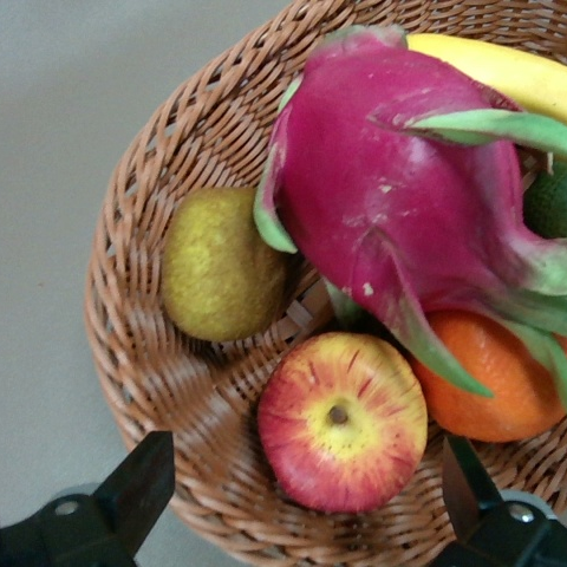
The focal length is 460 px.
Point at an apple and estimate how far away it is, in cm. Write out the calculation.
Position in the image: (343, 422)
Endpoints: (342, 332), (342, 512)
Apparent size = 512 − 332 = 180 px
Physical size ≈ 6.7 cm
Depth = focal length × physical size ÷ apparent size = 460 × 6.7 ÷ 180 = 17.1 cm
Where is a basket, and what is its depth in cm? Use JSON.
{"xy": [183, 384], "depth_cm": 19.8}
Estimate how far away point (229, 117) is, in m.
0.209
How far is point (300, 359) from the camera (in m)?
0.179
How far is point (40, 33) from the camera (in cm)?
25.6
